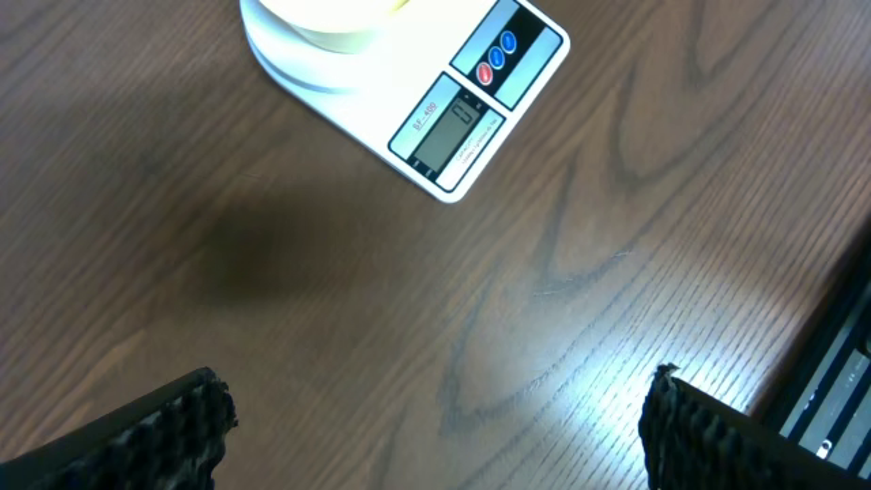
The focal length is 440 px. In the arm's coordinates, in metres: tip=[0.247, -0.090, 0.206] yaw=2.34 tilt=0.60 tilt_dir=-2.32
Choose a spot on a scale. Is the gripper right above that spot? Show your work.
Scale: pixel (428, 95)
Spot straight below the gripper: (447, 336)
Offset right in the picture: about -0.014 m
Offset up in the picture: about 0.164 m
Picture right, in the arm's axes = (cos(yaw), sin(yaw)) = (cos(2.34), sin(2.34)) = (-0.696, 0.718)
Picture up, in the arm's axes = (-sin(yaw), cos(yaw)) = (-0.718, -0.696)
Move = offset right * picture right + offset up * picture up = -0.014 * (-0.696, 0.718) + 0.164 * (-0.718, -0.696) = (-0.108, -0.124) m
New position = tip + move = (0.247, -0.090) + (-0.108, -0.124) = (0.139, -0.214) m
Distance to move = sqrt((-0.108)^2 + (-0.124)^2) = 0.164 m
Lined up (within 0.02 m)? 0.164 >= 0.02, so no
